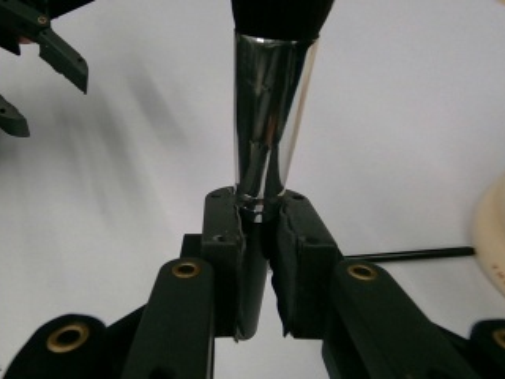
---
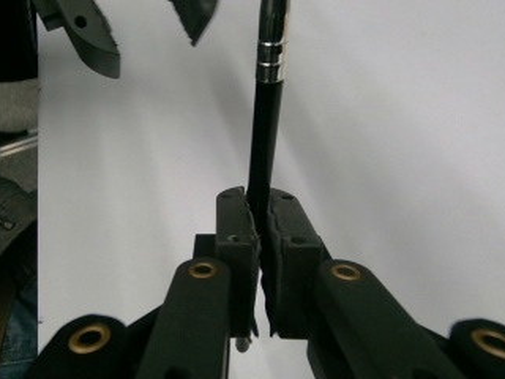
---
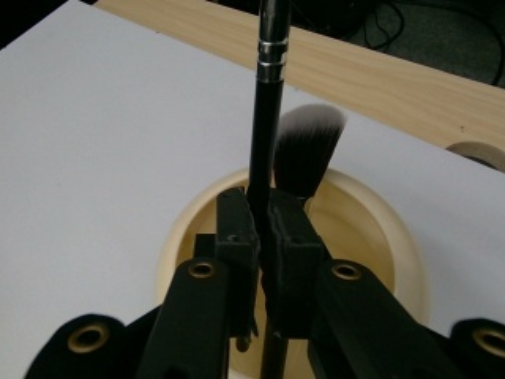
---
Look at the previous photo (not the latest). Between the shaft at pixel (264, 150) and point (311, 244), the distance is 2.7 centimeters.
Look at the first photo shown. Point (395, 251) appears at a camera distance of 22.7 centimeters.
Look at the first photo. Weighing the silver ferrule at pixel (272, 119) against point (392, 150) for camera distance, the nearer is the silver ferrule at pixel (272, 119).
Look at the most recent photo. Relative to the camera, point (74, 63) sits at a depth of 39.7 centimeters.
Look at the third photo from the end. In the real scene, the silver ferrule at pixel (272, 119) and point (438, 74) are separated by 28.2 centimeters, point to point.
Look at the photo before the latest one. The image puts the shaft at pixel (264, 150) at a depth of 9.0 centimeters.
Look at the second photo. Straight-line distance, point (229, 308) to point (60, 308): 16.3 centimeters.
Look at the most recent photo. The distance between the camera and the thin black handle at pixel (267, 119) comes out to 8.4 centimeters.
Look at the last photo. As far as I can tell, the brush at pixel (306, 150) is 12.6 centimeters from the camera.
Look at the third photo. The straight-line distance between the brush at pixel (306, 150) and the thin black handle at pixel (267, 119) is 4.5 centimeters.
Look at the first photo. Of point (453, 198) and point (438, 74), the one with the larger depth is point (438, 74).
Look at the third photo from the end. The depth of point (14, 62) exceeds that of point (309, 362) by 19.7 centimeters.
